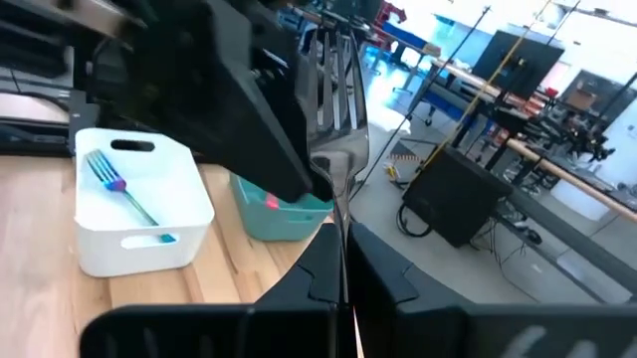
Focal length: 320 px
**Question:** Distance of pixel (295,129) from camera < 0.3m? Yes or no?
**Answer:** Yes.

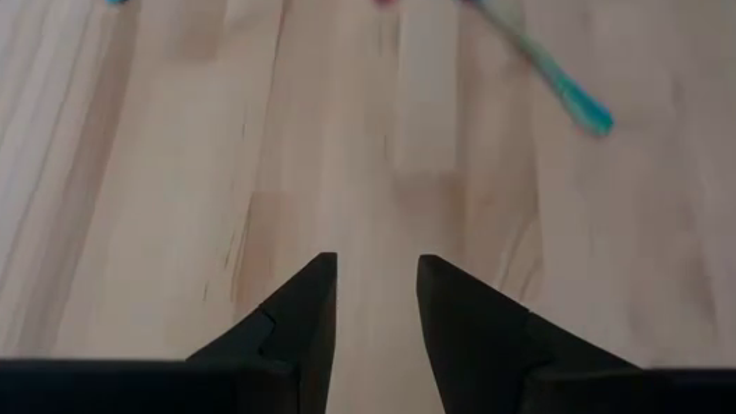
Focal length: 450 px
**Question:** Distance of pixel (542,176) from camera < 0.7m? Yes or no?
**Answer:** Yes.

